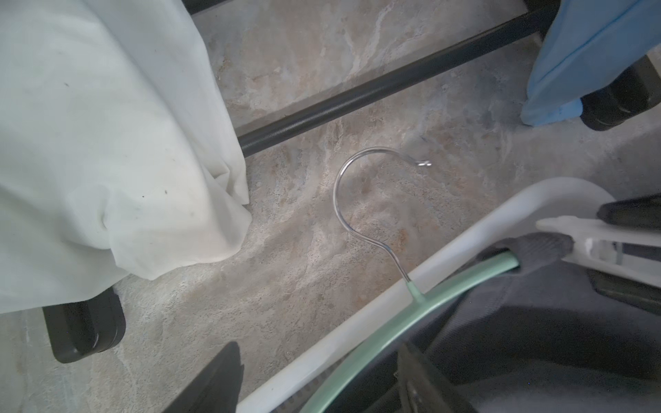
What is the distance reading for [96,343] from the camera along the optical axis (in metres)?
0.204

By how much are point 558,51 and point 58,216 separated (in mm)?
401

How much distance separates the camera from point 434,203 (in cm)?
23.4

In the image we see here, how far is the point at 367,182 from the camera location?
0.237 m

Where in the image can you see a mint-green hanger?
(447, 289)

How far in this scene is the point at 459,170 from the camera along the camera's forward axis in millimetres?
237

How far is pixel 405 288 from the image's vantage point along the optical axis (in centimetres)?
12.8

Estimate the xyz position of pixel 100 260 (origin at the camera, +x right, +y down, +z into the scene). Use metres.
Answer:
(-0.197, 0.036, 0.206)

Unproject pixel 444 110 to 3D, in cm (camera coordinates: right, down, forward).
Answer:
(12.9, -10.4, 24.2)

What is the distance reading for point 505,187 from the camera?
235mm

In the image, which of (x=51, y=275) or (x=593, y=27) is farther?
(x=51, y=275)

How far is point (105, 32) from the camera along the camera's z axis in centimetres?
10.7

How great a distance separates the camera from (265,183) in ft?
0.782

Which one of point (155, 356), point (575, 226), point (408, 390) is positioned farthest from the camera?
point (155, 356)

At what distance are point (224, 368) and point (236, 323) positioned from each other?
167 mm

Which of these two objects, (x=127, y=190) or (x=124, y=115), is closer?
(x=124, y=115)

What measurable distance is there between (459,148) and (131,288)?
359mm

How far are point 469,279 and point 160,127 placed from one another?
20.0 centimetres
